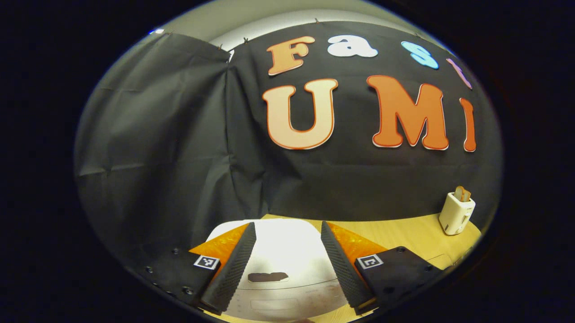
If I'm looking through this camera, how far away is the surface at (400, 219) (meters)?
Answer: 0.281 meters
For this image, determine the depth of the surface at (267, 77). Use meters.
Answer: 0.430 meters
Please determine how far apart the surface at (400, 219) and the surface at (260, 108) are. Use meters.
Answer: 0.602 meters
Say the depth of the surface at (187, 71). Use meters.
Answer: 0.405 meters
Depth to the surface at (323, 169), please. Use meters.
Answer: 0.366 meters
